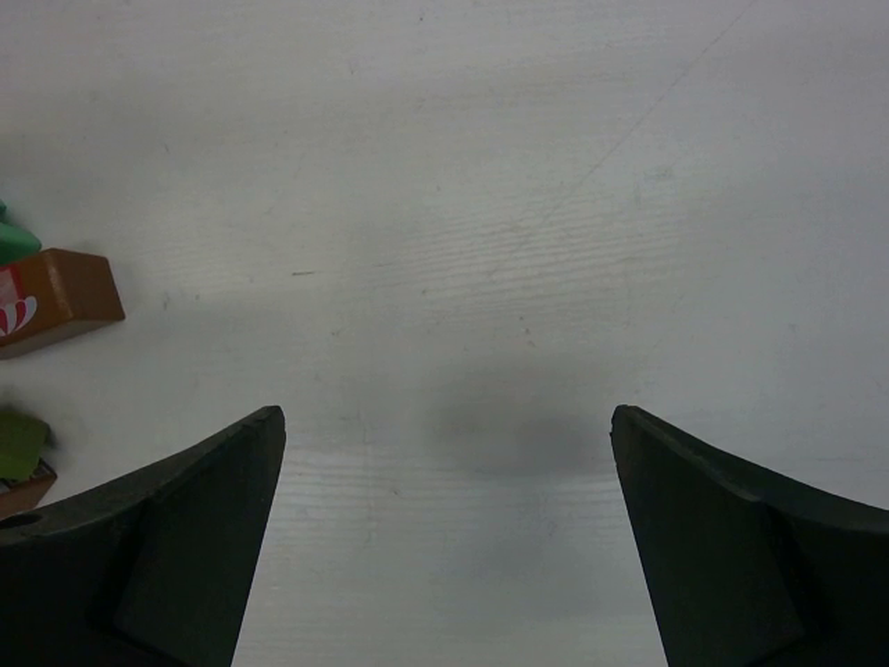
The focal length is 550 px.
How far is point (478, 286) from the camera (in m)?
0.22
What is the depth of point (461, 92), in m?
0.21
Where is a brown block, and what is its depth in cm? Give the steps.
Position in the image: (57, 299)
Edges: (35, 254), (64, 338)
Span in pixels = √((64 − 35)² + (338 − 254)²) = 89 px
Actual span ≈ 3.6 cm
Depth = focal length × actual span / span in pixels = 550 × 3.6 / 89 = 22.2 cm
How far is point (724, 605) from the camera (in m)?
0.09
